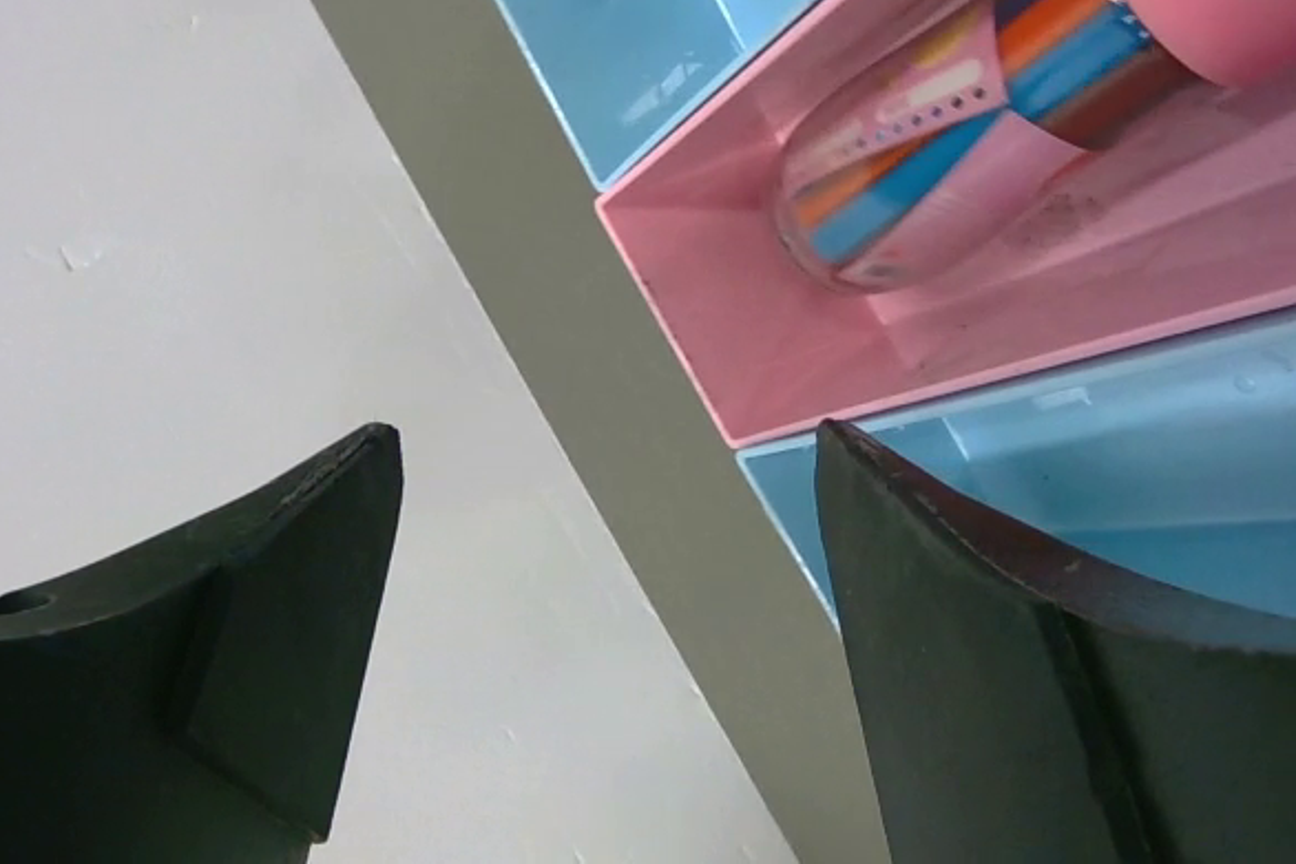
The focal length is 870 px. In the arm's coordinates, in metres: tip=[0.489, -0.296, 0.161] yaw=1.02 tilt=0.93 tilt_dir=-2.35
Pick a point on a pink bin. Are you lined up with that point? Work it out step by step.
Pink bin: pixel (1166, 239)
Spot straight below the gripper: (934, 261)
Error right in the image ≈ 0.031 m
Error up in the image ≈ 0.009 m
Image right, in the arm's axes = (cos(yaw), sin(yaw)) = (cos(1.02), sin(1.02)) = (0.523, 0.852)
Image up, in the arm's axes = (-sin(yaw), cos(yaw)) = (-0.852, 0.523)
Move = error right × image right + error up × image up = 0.031 × (0.523, 0.852) + 0.009 × (-0.852, 0.523) = (0.009, 0.031) m
New position = tip + move = (0.489, -0.296) + (0.009, 0.031) = (0.498, -0.265) m
Distance to move = √(0.009² + 0.031²) = 0.032 m
Lined up (within 0.02 m)? 0.032 ≥ 0.02, so no
